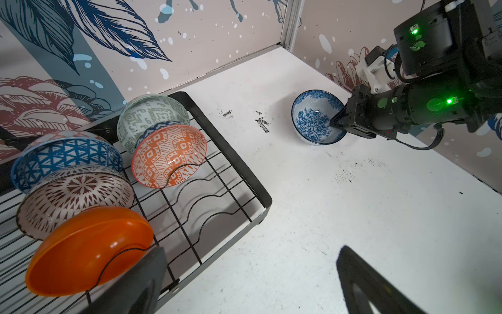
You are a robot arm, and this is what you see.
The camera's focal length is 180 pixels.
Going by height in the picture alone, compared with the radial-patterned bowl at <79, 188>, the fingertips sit lower.
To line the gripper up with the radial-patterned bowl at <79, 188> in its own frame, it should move 9.9 inches left and 2.9 inches down.
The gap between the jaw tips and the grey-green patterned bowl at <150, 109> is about 13.1 inches.
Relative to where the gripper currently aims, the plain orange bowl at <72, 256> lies 8.1 inches left and 4.2 inches down.
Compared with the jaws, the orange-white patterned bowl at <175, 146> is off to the left.
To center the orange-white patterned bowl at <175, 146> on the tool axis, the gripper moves 5.3 inches left and 1.9 inches down.
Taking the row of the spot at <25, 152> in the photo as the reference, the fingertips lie below it.
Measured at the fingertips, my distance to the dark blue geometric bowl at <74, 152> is 11.1 inches.
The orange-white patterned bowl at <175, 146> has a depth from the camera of 12.9 inches.
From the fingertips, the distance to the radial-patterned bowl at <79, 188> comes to 11.9 inches.
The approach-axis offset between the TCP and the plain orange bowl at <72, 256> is 2.9 inches.
